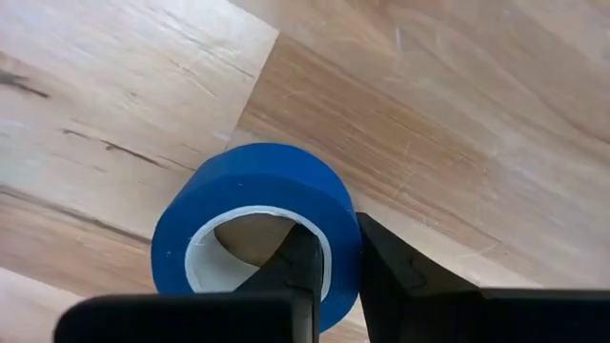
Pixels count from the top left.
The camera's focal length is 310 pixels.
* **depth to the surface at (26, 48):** 95 mm.
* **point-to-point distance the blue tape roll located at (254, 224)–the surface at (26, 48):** 90 mm.
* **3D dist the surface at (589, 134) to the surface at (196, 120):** 131 mm.
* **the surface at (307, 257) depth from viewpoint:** 72 mm.
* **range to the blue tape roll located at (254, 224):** 106 mm.
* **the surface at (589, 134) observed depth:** 102 mm.
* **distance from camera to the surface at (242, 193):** 80 mm.
